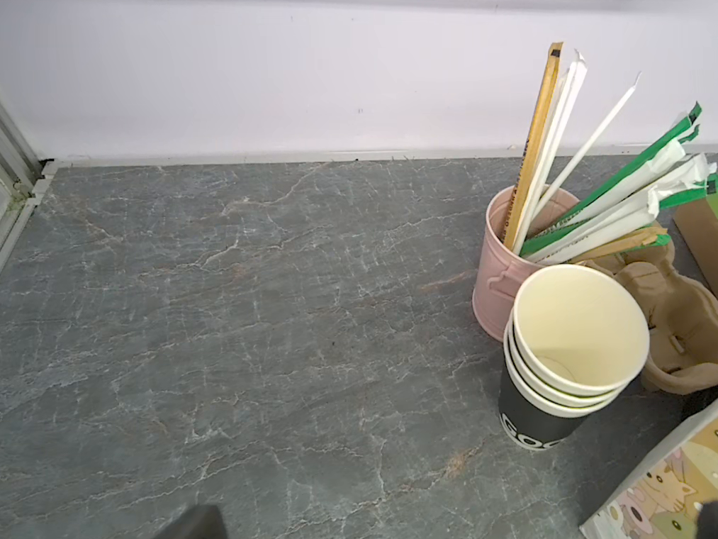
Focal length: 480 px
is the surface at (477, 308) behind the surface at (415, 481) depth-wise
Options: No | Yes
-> Yes
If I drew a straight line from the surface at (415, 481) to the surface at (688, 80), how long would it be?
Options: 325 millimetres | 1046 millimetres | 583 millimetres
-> 583 millimetres
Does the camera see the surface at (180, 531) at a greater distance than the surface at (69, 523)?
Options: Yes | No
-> No
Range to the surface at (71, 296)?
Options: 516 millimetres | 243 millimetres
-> 516 millimetres
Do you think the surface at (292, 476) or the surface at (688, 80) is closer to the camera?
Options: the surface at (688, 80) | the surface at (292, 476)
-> the surface at (292, 476)
